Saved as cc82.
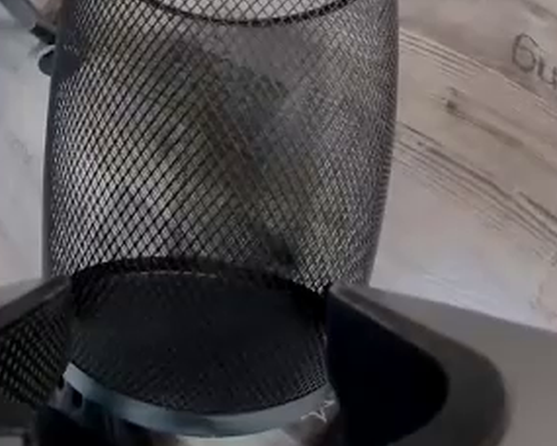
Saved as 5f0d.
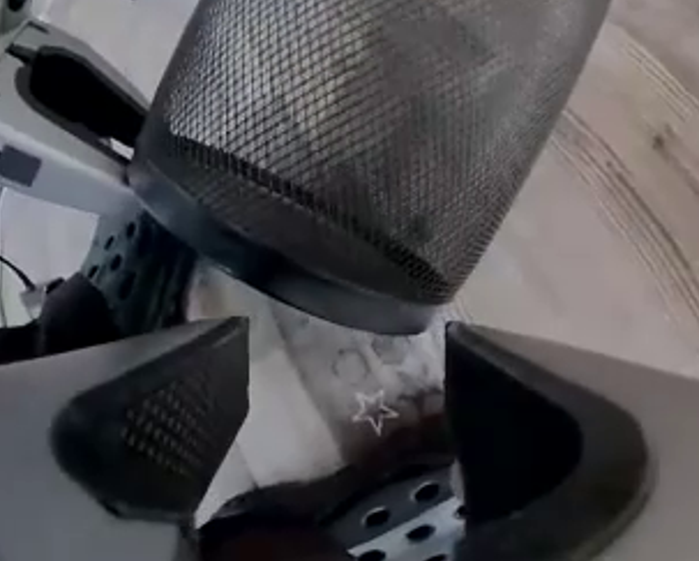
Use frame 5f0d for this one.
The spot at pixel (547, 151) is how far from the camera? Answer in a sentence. Looking through the camera, the spot at pixel (547, 151) is about 23.4cm away.
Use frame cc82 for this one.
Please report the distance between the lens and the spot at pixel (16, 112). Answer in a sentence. The z-distance from the camera to the spot at pixel (16, 112) is 33.7cm.
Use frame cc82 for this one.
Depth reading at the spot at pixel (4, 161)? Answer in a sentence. Along the camera's viewing axis, the spot at pixel (4, 161) is 34.3cm out.
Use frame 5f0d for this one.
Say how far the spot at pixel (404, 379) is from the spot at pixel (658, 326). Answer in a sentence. The spot at pixel (658, 326) lies at a distance from the spot at pixel (404, 379) of about 18.9cm.
